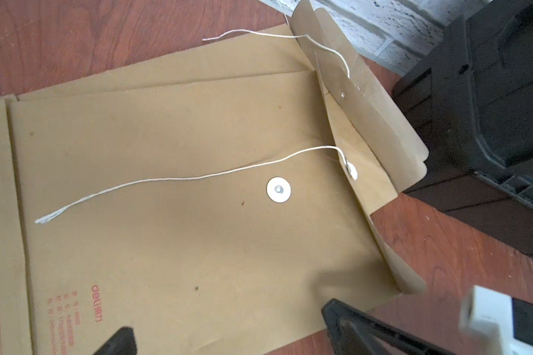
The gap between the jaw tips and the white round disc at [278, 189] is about 17.3 cm.
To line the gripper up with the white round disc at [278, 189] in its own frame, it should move 3.8 cm right and 2.3 cm down.
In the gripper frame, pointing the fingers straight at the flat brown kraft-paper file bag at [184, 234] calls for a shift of 5.1 cm left and 4.2 cm down.
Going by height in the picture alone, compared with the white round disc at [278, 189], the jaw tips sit lower.
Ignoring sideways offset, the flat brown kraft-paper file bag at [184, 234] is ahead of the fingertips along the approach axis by 12.0 cm.
